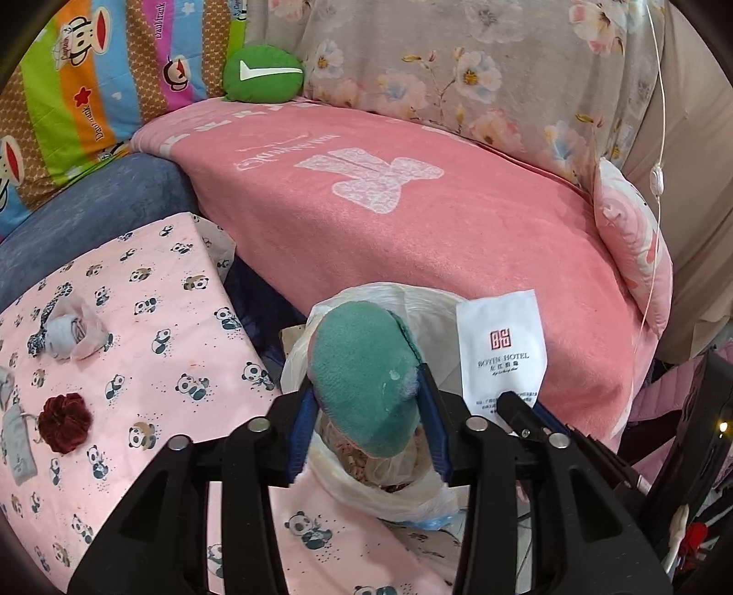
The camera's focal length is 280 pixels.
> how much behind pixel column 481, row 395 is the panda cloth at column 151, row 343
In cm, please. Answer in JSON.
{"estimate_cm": 6.3}
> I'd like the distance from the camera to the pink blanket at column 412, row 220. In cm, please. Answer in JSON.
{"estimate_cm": 39.7}
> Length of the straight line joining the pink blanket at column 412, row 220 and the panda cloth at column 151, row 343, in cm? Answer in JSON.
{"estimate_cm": 37.7}
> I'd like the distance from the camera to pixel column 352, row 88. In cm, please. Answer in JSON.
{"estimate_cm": 87.4}
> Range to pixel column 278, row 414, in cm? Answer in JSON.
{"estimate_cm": 8.3}
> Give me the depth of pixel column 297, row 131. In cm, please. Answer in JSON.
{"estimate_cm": 63.2}
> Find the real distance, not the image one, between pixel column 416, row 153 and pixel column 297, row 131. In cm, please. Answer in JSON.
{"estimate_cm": 31.7}
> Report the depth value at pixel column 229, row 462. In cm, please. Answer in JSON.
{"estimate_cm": 5.7}
